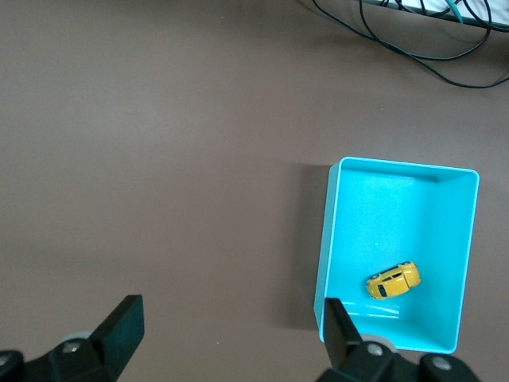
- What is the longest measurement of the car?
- 4.1 inches.
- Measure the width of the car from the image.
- 2.0 inches.
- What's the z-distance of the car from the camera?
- 22.9 inches.
